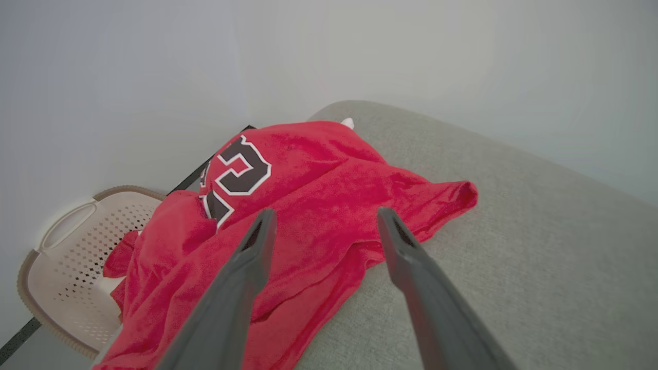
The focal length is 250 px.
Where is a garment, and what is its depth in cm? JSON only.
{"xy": [318, 180], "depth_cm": 21.4}
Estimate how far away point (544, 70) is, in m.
0.354
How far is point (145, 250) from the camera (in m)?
0.208
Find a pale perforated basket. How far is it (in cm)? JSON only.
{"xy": [67, 252], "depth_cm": 44.0}
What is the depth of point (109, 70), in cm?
39.7
